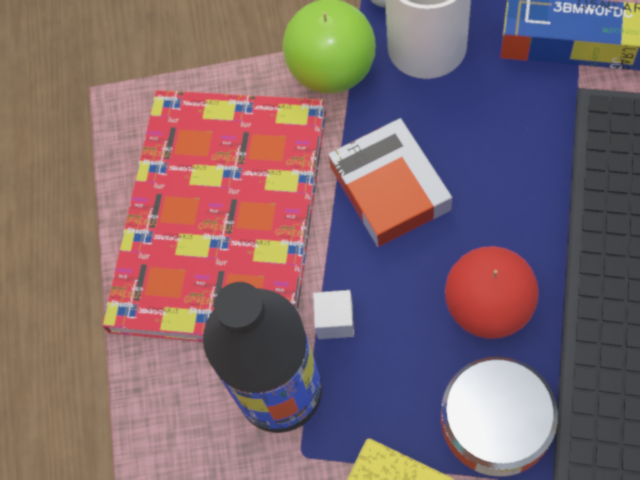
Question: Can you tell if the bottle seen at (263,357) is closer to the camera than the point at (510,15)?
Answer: yes

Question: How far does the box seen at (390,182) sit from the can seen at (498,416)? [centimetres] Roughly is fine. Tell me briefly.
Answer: About 22 centimeters apart.

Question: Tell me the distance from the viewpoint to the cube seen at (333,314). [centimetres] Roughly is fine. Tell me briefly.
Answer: Roughly 76 centimeters.

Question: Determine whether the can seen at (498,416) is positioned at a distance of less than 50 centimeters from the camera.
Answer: no

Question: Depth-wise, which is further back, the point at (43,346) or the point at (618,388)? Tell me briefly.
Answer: My answer is the point at (43,346).

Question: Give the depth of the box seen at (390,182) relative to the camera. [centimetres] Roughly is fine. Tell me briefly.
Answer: About 80 centimeters.

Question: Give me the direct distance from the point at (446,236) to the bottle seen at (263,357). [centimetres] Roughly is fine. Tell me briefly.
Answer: Straight line: 25 centimeters.

